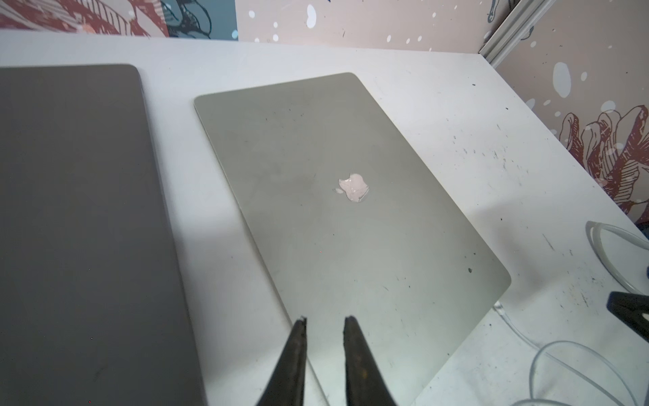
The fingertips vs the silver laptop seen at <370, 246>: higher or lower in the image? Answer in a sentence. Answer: In the image, the fingertips appear lower than the silver laptop seen at <370, 246>.
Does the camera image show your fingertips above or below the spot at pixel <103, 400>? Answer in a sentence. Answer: The fingertips appear above the spot at pixel <103, 400> in the camera image.
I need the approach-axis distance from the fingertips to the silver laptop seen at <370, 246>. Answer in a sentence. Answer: Looking down the gripper's axis, the fingertips are behind the silver laptop seen at <370, 246> by 10.0cm.
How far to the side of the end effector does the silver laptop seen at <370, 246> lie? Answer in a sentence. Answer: The left/right displacement of the silver laptop seen at <370, 246> relative to the tool tip is 4.2cm to the right.
